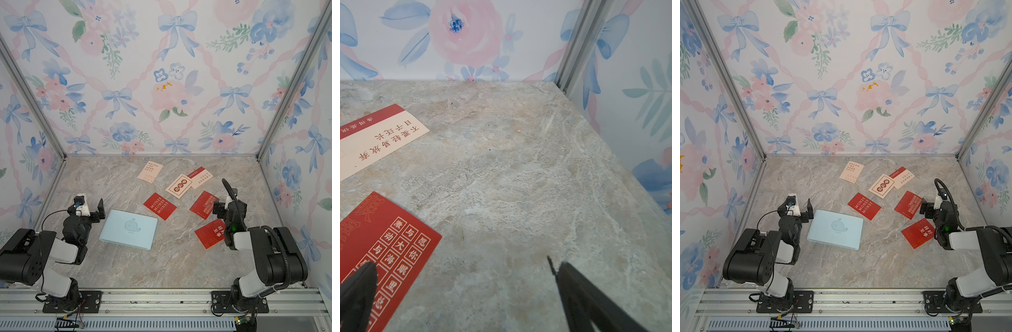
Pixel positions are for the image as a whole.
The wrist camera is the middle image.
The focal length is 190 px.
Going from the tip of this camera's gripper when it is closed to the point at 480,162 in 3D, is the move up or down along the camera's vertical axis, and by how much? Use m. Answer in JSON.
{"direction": "up", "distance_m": 0.055}

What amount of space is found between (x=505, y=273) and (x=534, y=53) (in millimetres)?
414

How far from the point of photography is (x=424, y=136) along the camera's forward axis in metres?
0.259

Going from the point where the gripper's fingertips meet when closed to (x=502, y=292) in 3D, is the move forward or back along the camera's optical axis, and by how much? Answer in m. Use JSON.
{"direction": "forward", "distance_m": 0.068}

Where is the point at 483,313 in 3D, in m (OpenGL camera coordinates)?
(-0.019, -0.110, -0.148)

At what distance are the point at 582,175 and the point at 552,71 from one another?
0.291m

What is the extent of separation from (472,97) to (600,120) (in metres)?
0.242

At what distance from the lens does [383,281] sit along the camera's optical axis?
5.48 inches

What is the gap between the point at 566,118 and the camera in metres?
0.372

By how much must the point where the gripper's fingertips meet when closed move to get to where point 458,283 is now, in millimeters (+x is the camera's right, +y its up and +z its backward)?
(-24, -44, -62)

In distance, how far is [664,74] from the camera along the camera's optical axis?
0.296 metres

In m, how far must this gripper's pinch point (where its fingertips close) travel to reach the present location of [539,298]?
0.102

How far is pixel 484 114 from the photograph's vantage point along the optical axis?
32.7cm

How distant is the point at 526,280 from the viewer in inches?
6.81

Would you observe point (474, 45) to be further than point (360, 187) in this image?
Yes

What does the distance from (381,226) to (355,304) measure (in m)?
0.117

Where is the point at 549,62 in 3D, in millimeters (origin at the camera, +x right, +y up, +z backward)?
(95, 220, -452)

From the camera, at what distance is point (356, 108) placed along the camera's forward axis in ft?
0.874

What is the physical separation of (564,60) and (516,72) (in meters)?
0.103

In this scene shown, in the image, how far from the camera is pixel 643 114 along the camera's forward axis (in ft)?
1.047

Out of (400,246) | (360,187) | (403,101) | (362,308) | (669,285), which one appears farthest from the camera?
(403,101)

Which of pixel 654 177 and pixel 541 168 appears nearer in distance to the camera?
pixel 541 168

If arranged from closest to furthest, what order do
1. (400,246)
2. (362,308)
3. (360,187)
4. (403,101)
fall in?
(362,308), (400,246), (360,187), (403,101)

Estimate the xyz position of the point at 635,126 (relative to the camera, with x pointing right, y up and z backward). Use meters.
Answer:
(0.193, 0.056, -0.330)

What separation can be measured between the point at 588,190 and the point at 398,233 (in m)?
0.232

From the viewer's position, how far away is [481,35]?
370mm
